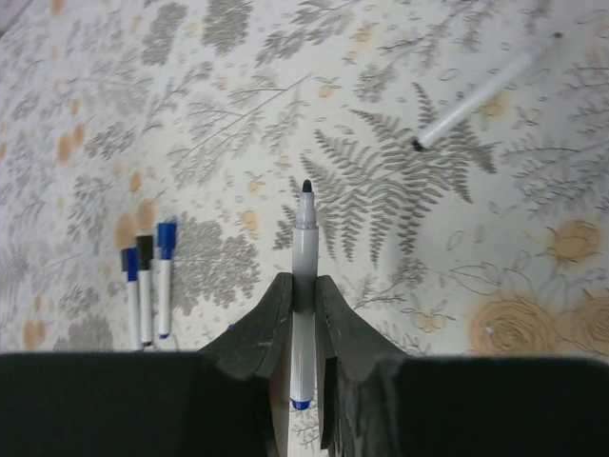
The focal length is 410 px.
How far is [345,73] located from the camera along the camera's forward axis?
0.882ft

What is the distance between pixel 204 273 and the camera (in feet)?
1.137

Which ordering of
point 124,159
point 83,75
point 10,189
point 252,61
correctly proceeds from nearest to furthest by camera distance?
point 252,61
point 124,159
point 83,75
point 10,189

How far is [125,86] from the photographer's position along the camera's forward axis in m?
0.433

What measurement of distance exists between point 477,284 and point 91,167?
1.413 ft

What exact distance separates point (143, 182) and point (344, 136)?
0.759 feet

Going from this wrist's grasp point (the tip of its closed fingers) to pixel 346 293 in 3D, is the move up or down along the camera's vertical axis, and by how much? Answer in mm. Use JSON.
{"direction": "down", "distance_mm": 22}

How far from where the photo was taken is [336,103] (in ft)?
0.895

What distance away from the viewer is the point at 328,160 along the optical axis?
27.5 centimetres

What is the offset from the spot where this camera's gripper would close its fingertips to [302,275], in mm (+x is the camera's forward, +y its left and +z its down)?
(-10, 1, -4)

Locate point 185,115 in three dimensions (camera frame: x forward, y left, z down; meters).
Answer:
(0.369, 0.107, -0.101)

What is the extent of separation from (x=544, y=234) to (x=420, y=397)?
0.198 meters

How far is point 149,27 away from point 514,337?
41.7cm

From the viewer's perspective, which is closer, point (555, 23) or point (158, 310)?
point (555, 23)

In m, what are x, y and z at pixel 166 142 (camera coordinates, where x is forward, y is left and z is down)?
(0.384, 0.128, -0.080)

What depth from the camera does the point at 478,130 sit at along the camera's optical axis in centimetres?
21.8

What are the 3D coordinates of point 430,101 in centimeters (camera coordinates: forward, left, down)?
(23.4, -7.2, -7.2)

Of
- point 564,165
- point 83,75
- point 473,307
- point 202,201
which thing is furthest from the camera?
point 83,75

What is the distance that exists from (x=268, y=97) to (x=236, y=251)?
120 mm

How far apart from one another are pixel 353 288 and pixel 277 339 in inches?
7.03

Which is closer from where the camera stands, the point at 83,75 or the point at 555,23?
the point at 555,23

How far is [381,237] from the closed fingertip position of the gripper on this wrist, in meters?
0.112

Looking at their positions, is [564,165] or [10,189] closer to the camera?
[564,165]

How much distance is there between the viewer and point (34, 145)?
0.571 metres

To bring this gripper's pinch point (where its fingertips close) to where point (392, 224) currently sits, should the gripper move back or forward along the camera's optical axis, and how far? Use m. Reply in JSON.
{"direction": "forward", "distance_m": 0.097}

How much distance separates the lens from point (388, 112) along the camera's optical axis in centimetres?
25.0

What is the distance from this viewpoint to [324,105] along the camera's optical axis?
0.278 m
